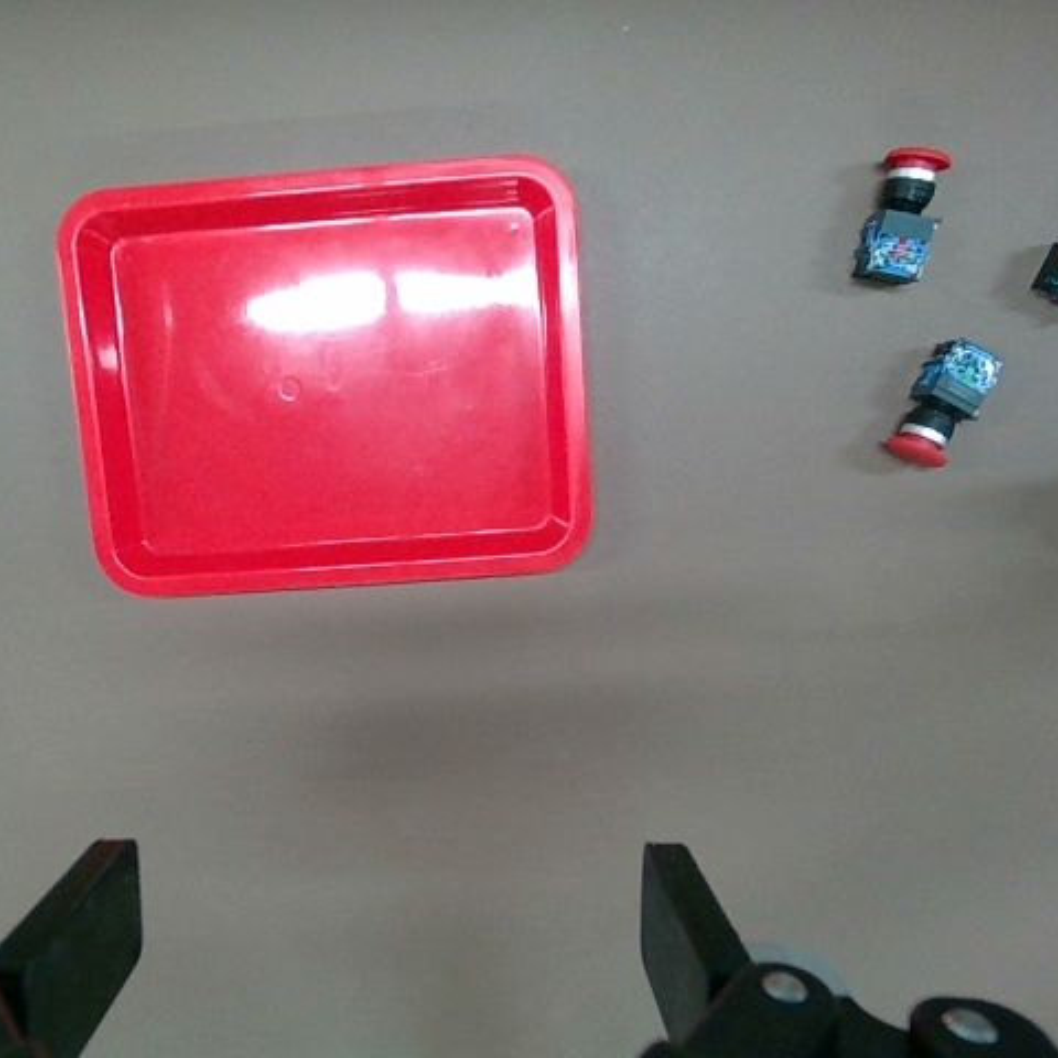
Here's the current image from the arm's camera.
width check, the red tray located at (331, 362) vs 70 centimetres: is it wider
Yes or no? no
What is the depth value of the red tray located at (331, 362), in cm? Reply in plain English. The red tray located at (331, 362) is at a depth of 58.1 centimetres.
